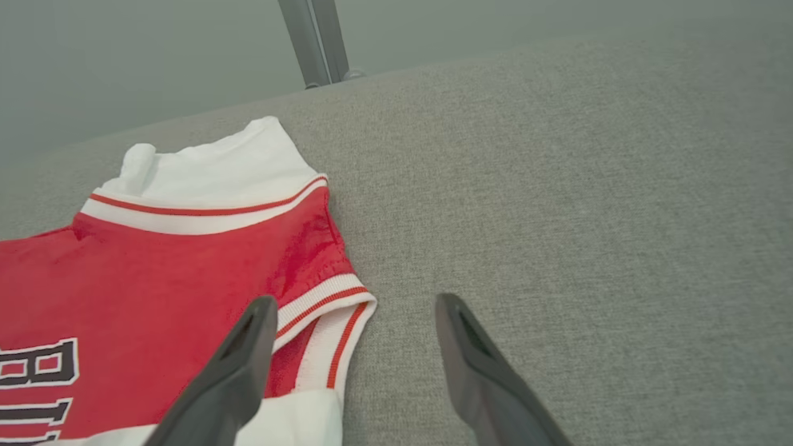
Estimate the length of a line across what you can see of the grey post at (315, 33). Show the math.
Real size ≈ 7.4 cm
Edges: (290, 39), (340, 28)
Size in the image = sqrt((340 - 290)^2 + (39 - 28)^2) = 51 px
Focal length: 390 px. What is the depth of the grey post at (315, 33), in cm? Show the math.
Depth = focal length * real size / size in the image = 390 * 7.4 / 51 = 56.6 cm
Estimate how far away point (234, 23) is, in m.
0.554
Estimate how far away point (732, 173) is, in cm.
18.3
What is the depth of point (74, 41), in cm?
57.9
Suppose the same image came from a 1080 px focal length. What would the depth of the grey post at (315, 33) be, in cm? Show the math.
Depth = focal length * real size / size in the image = 1080 * 7.4 / 51 = 156.7 cm
